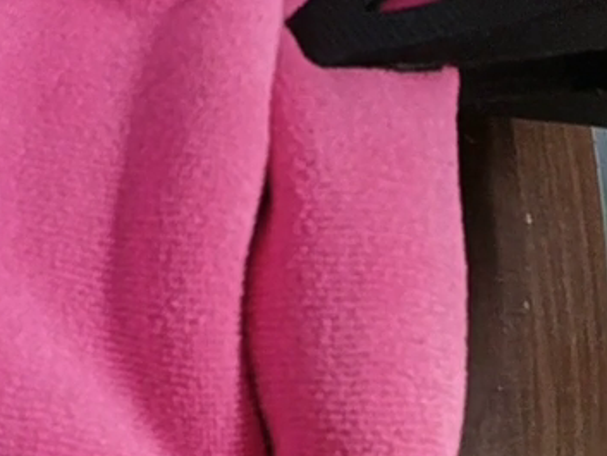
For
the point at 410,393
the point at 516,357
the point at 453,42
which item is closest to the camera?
the point at 410,393

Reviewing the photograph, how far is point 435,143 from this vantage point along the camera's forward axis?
0.092 m

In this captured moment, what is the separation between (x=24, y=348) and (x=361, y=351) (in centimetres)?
4.7

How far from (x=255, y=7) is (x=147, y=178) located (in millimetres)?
35

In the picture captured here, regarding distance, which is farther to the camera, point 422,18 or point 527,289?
point 527,289

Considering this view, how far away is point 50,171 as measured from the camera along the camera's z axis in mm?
88

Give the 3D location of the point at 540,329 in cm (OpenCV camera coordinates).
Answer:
(7.2, 3.0, 16.4)

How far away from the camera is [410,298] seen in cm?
8.0

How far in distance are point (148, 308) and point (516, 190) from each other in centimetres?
12.8

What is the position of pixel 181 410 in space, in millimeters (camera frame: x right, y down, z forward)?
(-18, 26, 79)

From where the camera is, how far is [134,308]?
0.083 m

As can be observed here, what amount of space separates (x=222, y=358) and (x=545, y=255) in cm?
12.9

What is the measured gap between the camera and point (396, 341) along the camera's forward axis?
7.7cm

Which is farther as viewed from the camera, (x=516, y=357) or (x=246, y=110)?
(x=516, y=357)

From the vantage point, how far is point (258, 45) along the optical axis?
9.4 centimetres

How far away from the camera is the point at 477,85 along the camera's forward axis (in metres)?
0.114

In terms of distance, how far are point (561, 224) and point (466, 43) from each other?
10.9 centimetres

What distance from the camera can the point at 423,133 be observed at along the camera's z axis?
0.093 m

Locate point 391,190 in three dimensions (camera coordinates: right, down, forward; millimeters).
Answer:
(13, -6, 85)

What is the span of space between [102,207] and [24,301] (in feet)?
0.063

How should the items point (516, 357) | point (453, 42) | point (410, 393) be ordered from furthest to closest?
point (516, 357) > point (453, 42) > point (410, 393)

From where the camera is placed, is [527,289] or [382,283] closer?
[382,283]

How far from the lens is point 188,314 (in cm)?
8.1
